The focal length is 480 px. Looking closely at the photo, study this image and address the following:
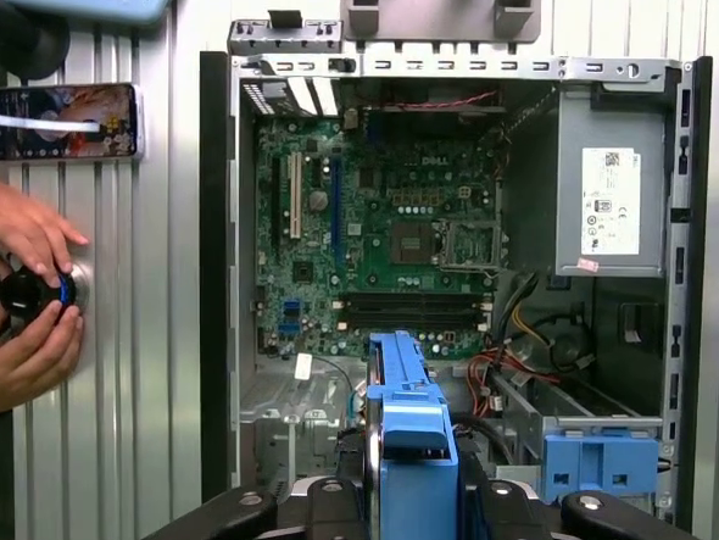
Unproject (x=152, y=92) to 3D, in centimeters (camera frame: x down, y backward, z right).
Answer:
(-19.0, -51.3, -22.0)

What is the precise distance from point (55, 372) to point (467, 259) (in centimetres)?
43.9

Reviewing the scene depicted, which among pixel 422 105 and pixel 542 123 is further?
pixel 542 123

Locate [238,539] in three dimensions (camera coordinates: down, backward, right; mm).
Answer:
(56, -100, -25)

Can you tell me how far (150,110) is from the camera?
20.23 inches

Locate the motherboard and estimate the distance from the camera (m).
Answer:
(378,230), 0.497 m

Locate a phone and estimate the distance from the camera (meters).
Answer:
(62, 122), 0.506 meters

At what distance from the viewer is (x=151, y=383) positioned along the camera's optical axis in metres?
0.523

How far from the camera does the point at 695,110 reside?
33.5 cm

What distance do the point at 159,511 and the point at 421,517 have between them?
0.504 metres

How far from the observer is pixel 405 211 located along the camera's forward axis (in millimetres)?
494

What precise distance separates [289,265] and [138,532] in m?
0.343

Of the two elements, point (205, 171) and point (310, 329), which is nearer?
point (205, 171)

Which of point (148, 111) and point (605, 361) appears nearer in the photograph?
point (605, 361)

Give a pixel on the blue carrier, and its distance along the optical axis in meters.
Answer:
[410, 443], 0.135 meters

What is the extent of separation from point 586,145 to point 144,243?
43.7 cm

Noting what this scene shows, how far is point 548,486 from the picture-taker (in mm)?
347

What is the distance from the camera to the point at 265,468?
0.522m

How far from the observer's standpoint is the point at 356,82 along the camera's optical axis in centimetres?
35.1

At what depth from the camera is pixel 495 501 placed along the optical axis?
0.107 m
